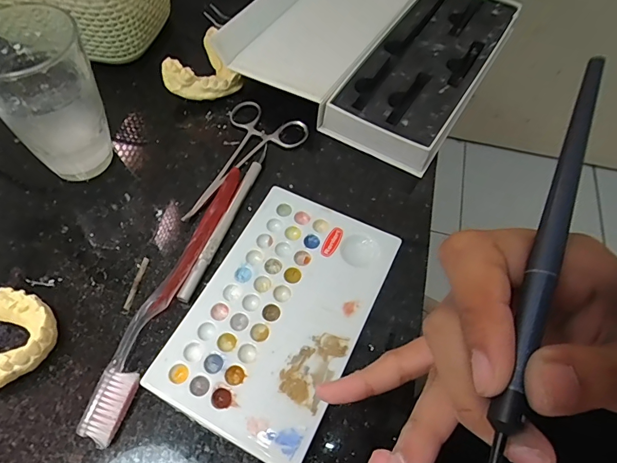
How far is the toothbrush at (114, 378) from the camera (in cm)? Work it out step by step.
Edge pixels: (234, 168), (96, 445)
Actual size across the line of sight ≈ 19.1 cm
Size in pixels = sqrt((234 - 96)^2 + (445 - 168)^2) = 309 px
Focal length ≈ 410 px
Distance from the camera = focal length * actual size / size in pixels = 410 * 19.1 / 309 = 25.3 cm
